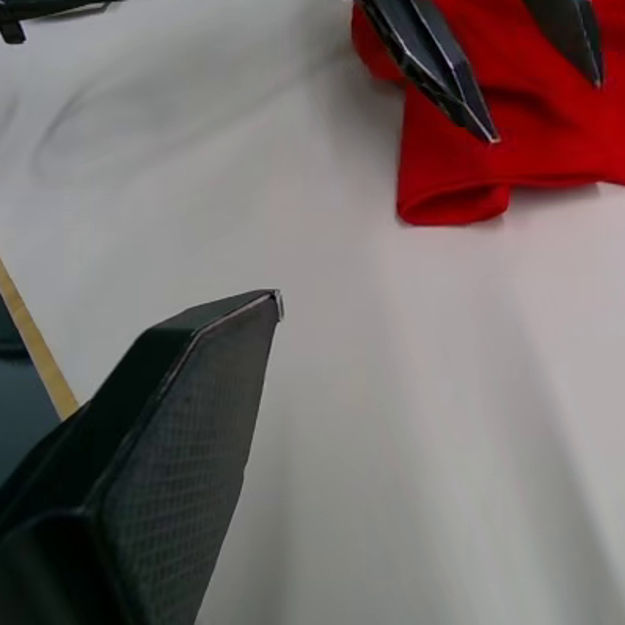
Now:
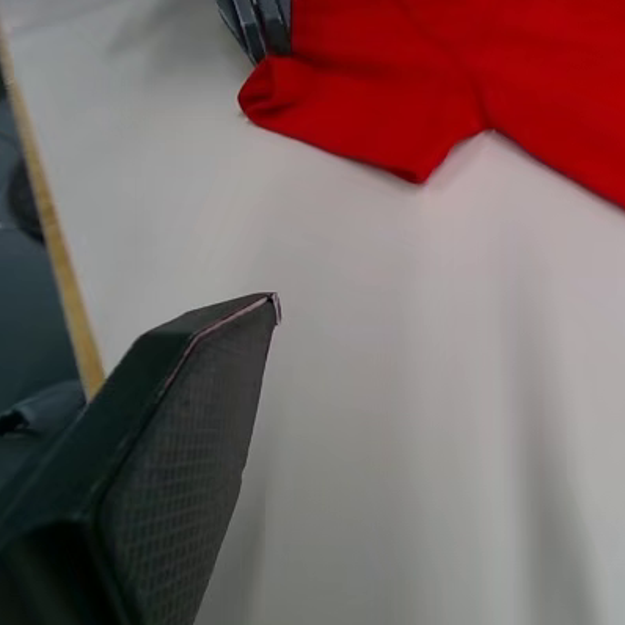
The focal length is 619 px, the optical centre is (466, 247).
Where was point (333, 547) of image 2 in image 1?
[339, 557]
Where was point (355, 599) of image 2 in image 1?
[371, 601]
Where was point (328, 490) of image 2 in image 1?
[324, 506]
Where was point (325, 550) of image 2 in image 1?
[332, 562]
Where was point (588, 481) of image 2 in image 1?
[569, 436]
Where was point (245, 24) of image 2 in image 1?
moved
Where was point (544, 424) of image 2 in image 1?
[517, 395]
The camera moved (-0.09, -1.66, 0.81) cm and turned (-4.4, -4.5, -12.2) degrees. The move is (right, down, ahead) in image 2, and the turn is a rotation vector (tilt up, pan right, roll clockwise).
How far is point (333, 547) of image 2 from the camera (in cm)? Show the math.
Same point in image 1: (339, 557)
Lens distortion: small
With the camera's turn undone = (339, 557) rotated by (4.4, 4.5, 12.2) degrees = (337, 469)
Shift in y = 469 - 547 = -78 px
Pixels from centre = 469 - 247 = 222 px
Depth = (focal length · move down - pixels from centre · move ahead) / shift = (619 · (-1.66) - 222 · 0.81) / (-78) = (-1027.54 - 179.82) / (-78) = -1207.36 / (-78) = 15.5 cm
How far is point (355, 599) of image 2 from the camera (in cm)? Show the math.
Same point in image 1: (371, 601)
Lens distortion: small
With the camera's turn undone = (371, 601) rotated by (4.4, 4.5, 12.2) degrees = (359, 516)
Shift in y = 516 - 599 = -83 px
Pixels from centre = 516 - 247 = 269 px
Depth = (focal length · move down - pixels from centre · move ahead) / shift = (619 · (-1.66) - 269 · 0.81) / (-83) = (-1027.54 - 217.89) / (-83) = -1245.43 / (-83) = 15.0 cm
